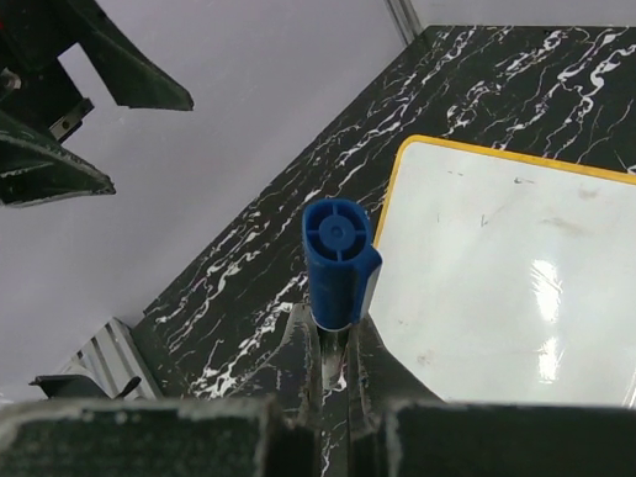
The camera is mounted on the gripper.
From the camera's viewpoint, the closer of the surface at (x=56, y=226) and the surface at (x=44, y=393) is the surface at (x=44, y=393).
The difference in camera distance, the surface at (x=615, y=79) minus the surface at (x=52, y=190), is 24.4 centimeters.
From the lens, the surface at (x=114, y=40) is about 34.4 centimeters away.
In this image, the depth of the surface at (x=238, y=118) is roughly 78.9 centimeters.
